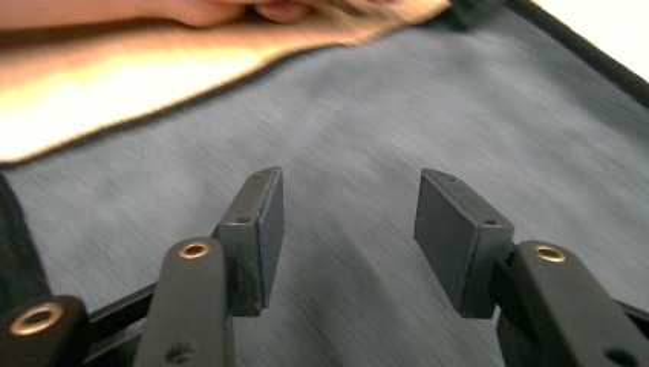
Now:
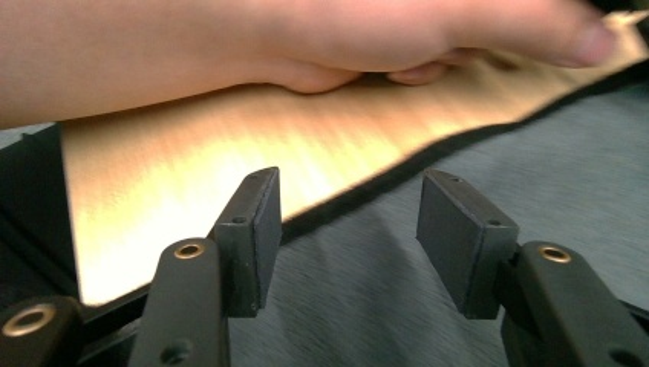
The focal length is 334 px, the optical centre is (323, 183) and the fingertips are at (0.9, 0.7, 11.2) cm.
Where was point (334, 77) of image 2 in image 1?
[216, 10]
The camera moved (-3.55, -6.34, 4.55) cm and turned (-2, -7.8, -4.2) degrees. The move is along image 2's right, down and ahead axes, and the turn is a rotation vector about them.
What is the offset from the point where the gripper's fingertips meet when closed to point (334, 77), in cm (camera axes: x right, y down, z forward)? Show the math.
Same point in image 1: (216, 10)
Lens distortion: small
Corrected for the turn = (216, 10) rotated by (2, 7.8, 4.2) degrees = (276, -5)
Parallax in y = -5 - 77 = -82 px
Pixels from centre = -5 - 183 = -188 px
Depth = (focal length * move down - pixels from centre * move ahead) / parallax = (334 * (-6.34) - (-188) * 4.55) / (-82) = (-2117.56 - (-855.4)) / (-82) = -1262.16 / (-82) = 15.4 cm
Right of the camera = (x - centre x) * depth / focal length = (334 - 323) * 15.4 / 334 = 0.5 cm
Down from the camera = (y - centre y) * depth / focal length = (77 - 183) * 15.4 / 334 = -4.9 cm
From the fingertips = (right, down, depth) - fingertips = (0.5, -4.9, 15.4) - (0.9, 0.7, 11.2) = (-0.4, -5.6, 4.2) cm
Between the fingers? no
